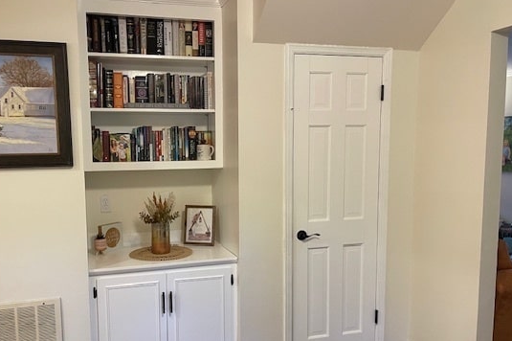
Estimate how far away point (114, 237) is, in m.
3.047
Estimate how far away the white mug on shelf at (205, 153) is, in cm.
303.5
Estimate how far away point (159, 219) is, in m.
2.918
